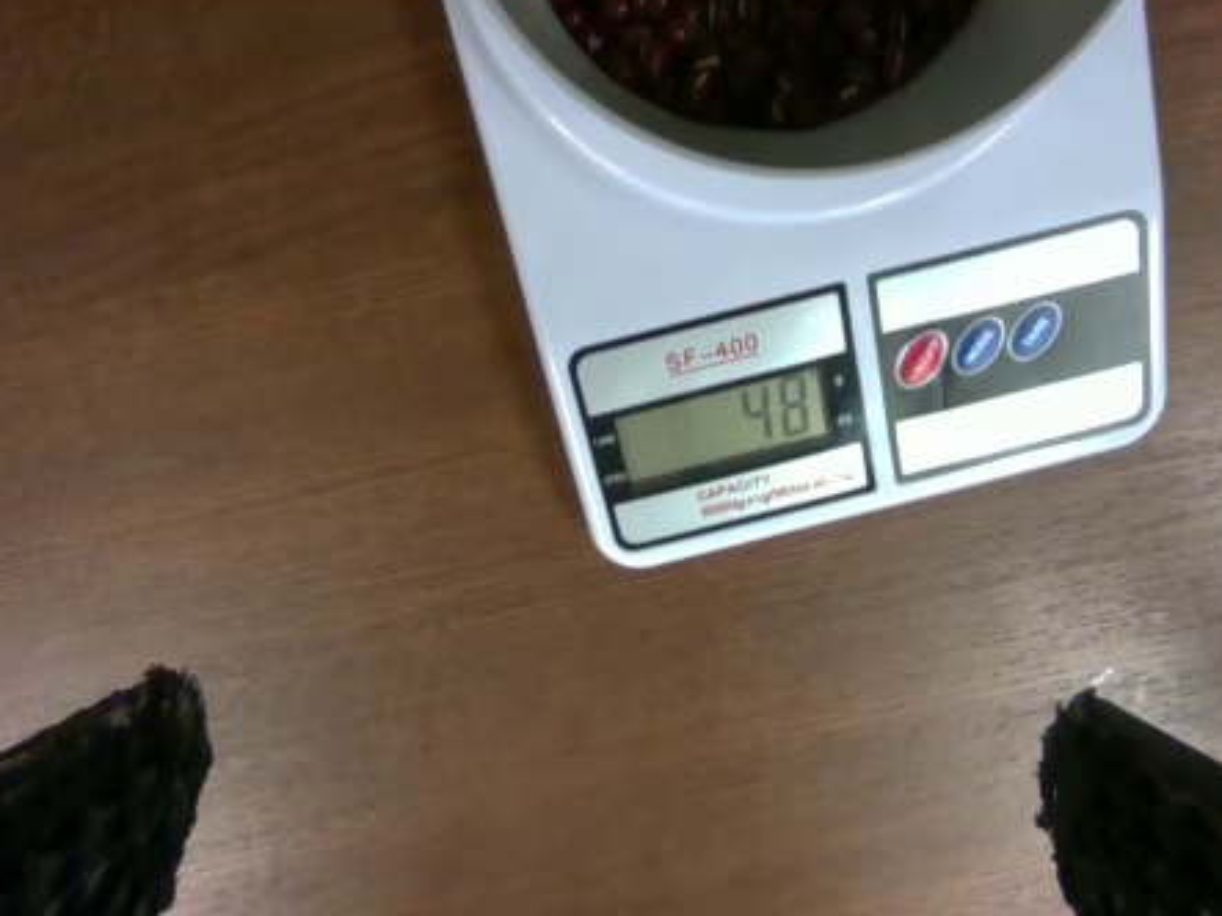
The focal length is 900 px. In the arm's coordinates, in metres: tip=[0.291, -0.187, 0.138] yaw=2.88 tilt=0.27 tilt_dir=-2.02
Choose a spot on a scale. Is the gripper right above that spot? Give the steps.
Scale: at (845, 304)
Spot straight below the gripper: (611, 455)
Gap right in the image ≈ 0.055 m
Gap up in the image ≈ 0.038 m
Image right, in the arm's axes = (cos(yaw), sin(yaw)) = (cos(2.88), sin(2.88)) = (-0.966, 0.259)
Image up, in the arm's axes = (-sin(yaw), cos(yaw)) = (-0.259, -0.966)
Move = gap right × image right + gap up × image up = 0.055 × (-0.966, 0.259) + 0.038 × (-0.259, -0.966) = (-0.063, -0.022) m
Target = tip + move = (0.291, -0.187) + (-0.063, -0.022) = (0.228, -0.209) m
Length of the move = √((-0.063)² + (-0.022)²) = 0.067 m
Lined up (within 0.02 m)? 0.067 ≥ 0.02, so no
